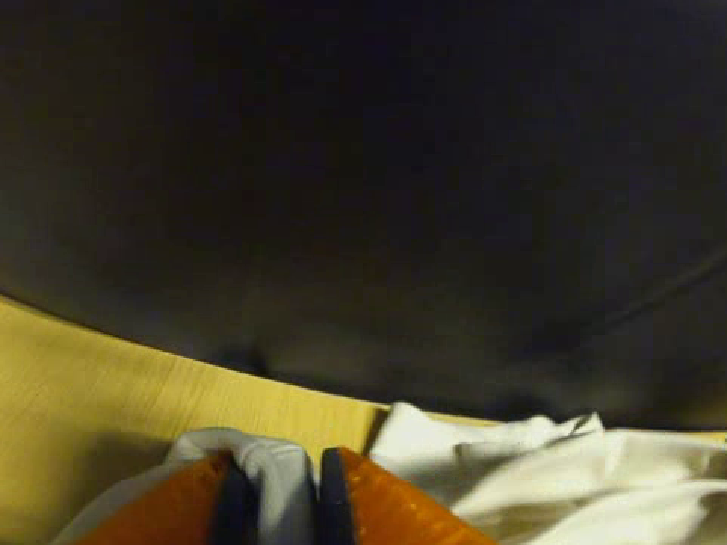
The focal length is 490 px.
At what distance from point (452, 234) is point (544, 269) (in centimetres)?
3.6

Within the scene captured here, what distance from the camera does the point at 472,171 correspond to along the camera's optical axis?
120mm

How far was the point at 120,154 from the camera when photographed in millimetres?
121

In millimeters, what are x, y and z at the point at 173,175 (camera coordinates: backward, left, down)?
(-127, 54, -31)

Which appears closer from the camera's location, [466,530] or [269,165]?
[466,530]

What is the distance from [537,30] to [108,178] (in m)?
0.127

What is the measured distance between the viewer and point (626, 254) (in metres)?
0.142

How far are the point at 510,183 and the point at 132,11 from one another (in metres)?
0.106

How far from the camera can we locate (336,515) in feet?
0.311

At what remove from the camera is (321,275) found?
6.24 inches

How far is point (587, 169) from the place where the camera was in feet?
0.387

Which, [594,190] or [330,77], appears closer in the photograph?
[330,77]

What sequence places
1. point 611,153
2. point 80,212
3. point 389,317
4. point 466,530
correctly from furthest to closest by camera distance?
point 389,317, point 80,212, point 611,153, point 466,530

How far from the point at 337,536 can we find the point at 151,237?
11.8 centimetres

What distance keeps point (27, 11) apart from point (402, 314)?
162 mm

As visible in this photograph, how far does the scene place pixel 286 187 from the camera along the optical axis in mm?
128

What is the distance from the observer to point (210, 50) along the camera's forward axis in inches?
3.77

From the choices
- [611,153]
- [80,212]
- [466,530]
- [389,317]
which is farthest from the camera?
[389,317]

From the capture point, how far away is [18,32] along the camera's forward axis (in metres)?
0.087

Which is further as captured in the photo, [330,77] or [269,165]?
[269,165]

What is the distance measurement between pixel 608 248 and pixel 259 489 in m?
0.127

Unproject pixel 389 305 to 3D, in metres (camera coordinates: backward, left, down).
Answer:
(-0.169, -0.009, 0.013)

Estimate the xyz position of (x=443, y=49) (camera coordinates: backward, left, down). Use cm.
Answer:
(-9.5, -1.9, -5.5)
